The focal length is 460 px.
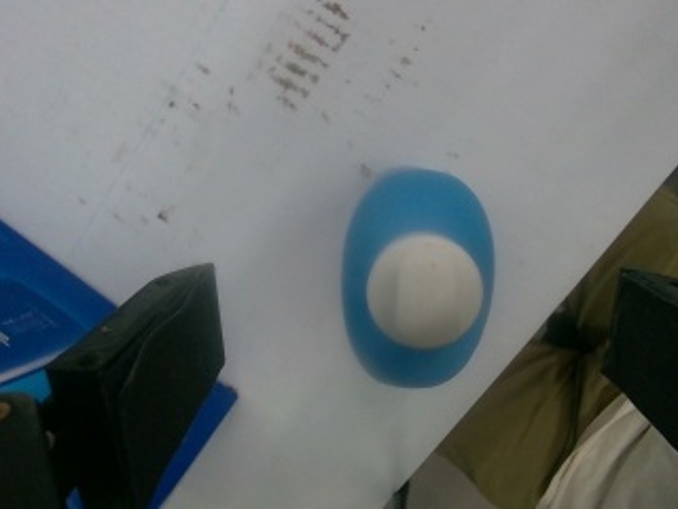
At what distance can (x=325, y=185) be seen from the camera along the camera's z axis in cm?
31.3

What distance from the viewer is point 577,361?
48.7 cm

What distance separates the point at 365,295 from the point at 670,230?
0.40 meters

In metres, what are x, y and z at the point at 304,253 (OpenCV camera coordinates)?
(-0.024, -0.001, 0.322)

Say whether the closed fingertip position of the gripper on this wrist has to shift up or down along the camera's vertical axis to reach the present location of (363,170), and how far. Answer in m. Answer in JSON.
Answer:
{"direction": "up", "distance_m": 0.064}

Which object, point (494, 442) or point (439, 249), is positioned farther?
point (494, 442)

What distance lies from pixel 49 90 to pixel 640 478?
0.56 metres

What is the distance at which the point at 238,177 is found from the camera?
0.32 meters

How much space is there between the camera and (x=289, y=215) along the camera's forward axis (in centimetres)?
31.9

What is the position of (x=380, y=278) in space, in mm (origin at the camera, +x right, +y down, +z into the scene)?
(12, 7, 128)

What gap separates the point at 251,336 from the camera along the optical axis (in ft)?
1.10

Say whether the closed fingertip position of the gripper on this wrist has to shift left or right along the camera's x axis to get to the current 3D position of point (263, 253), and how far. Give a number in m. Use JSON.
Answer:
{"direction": "left", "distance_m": 0.068}

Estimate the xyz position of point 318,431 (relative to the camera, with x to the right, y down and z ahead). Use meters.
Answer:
(-0.014, 0.131, 0.342)

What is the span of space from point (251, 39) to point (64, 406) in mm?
288

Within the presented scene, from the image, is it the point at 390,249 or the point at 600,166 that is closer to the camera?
the point at 390,249

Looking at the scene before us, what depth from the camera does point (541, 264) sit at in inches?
12.12

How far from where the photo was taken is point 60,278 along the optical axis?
32.5 centimetres

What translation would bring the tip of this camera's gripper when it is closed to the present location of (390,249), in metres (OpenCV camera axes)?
(-0.002, -0.009, 0.017)

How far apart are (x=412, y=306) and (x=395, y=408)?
0.763 feet

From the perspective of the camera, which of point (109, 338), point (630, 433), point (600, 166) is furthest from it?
point (630, 433)

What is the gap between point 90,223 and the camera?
33.4 cm

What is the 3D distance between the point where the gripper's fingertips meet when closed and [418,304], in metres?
0.01

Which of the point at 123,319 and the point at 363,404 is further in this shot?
the point at 363,404

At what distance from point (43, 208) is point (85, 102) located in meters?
0.08

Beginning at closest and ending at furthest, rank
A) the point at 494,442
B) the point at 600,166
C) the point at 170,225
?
the point at 600,166
the point at 170,225
the point at 494,442

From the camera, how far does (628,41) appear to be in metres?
0.28

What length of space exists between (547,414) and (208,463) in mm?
323
